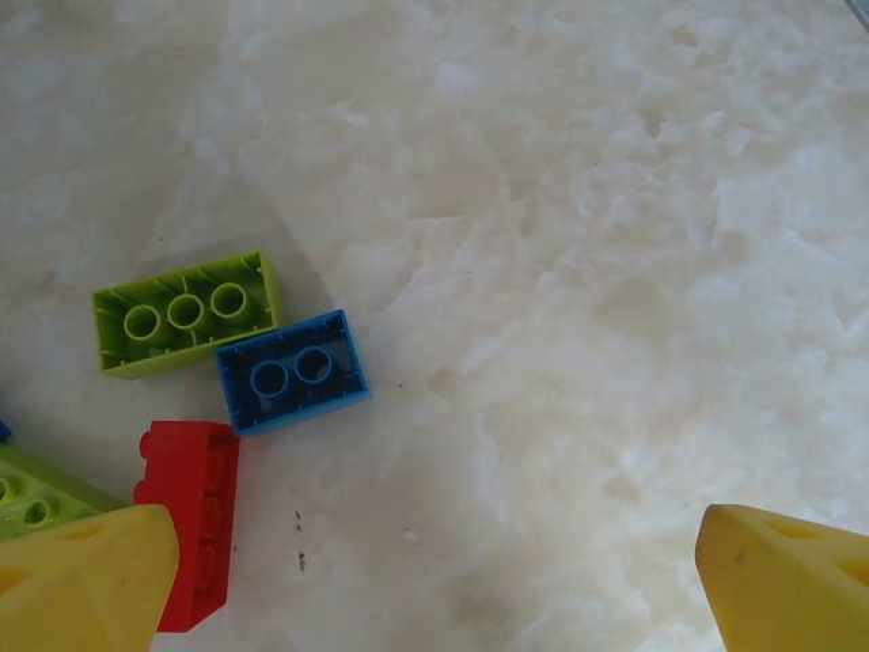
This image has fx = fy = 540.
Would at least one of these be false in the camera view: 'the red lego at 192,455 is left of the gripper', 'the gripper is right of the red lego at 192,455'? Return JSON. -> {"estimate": "no"}
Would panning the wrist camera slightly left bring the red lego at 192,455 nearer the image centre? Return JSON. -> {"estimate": "yes"}
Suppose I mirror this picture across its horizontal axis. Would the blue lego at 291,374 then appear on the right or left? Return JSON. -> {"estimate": "left"}
